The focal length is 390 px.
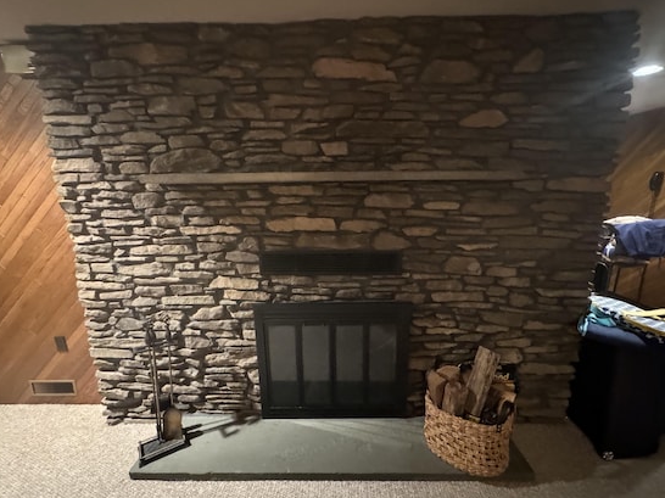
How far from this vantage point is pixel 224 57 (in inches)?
82.7

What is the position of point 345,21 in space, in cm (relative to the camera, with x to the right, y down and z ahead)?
(7, -119, 205)

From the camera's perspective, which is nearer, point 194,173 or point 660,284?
point 194,173

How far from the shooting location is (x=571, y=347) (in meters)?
2.34

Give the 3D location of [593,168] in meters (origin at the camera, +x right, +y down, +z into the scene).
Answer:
(1.45, -0.44, 2.14)

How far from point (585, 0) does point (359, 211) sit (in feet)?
4.81

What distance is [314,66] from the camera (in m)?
2.09

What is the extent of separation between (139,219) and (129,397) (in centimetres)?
117

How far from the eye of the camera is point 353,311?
233 cm

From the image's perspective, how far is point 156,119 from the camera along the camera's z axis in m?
2.17

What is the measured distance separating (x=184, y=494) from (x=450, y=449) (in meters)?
1.41

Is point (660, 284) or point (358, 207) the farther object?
point (660, 284)

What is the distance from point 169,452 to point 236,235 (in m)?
1.30

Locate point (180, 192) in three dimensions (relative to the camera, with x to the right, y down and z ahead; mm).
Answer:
(-878, -323, 2244)

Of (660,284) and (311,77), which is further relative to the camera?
(660,284)

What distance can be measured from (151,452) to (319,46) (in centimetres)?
243

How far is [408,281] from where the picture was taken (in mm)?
2313

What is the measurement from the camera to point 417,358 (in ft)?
7.89

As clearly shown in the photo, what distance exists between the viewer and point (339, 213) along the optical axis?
2.24 metres

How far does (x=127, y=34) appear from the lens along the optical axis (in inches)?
82.3

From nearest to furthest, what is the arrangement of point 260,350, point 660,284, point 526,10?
point 526,10, point 260,350, point 660,284

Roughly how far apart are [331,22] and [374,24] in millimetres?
223

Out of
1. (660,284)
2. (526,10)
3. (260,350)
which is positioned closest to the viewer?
(526,10)
